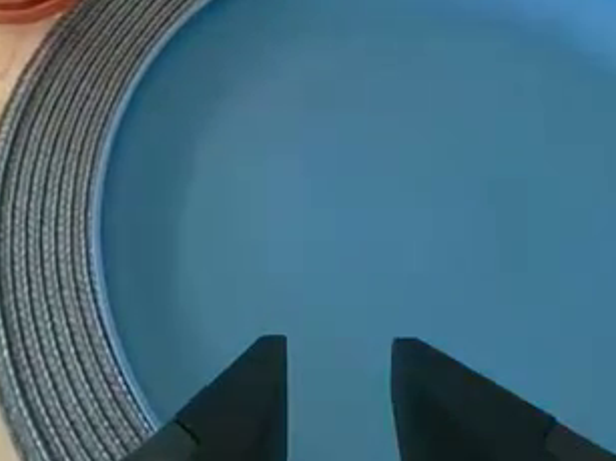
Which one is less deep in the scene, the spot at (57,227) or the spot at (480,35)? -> the spot at (57,227)
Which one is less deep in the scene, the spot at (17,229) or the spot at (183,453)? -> the spot at (183,453)
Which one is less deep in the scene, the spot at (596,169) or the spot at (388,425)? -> the spot at (388,425)
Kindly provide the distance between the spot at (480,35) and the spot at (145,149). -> 15.4cm
